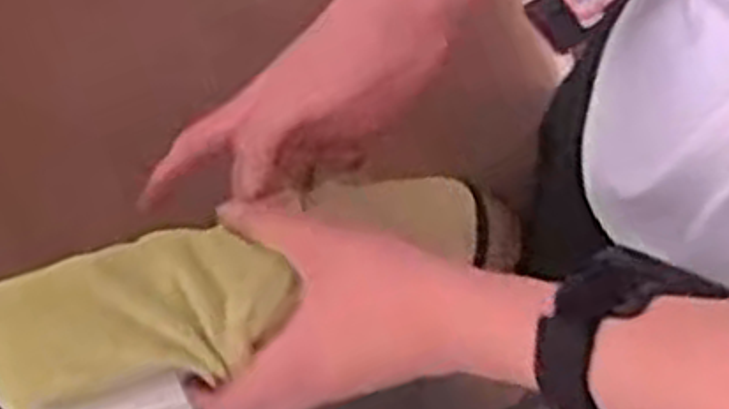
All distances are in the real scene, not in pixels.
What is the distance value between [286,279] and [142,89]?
50.9 cm

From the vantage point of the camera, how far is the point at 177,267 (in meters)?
0.555

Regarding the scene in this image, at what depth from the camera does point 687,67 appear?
539mm

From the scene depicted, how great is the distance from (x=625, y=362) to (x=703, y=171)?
10.3 centimetres

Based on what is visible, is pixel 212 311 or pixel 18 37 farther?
pixel 18 37

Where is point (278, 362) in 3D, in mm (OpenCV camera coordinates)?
(-39, 72, 566)

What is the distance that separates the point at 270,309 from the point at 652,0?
0.737 feet

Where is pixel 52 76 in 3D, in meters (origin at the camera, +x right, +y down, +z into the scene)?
(-0.255, -0.104, 0.999)

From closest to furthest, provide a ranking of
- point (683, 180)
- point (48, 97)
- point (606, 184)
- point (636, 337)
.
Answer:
point (636, 337) → point (683, 180) → point (606, 184) → point (48, 97)

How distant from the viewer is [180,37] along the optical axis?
1.050 meters

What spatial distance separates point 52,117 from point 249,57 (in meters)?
0.177

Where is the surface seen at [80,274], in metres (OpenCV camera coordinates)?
(-0.129, 0.032, 0.555)

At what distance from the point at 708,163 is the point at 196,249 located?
0.225 m

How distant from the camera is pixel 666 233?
1.827 ft

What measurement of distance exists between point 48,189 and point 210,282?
1.562 feet

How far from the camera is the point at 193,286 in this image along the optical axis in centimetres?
55.2

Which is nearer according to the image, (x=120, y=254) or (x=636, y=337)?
(x=636, y=337)

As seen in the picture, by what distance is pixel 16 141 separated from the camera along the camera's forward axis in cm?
97.7

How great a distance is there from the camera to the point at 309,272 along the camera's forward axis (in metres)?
0.564

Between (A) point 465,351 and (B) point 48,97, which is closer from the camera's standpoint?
(A) point 465,351

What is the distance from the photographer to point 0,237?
971mm

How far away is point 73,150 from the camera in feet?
3.274

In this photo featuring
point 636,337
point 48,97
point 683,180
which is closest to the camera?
point 636,337
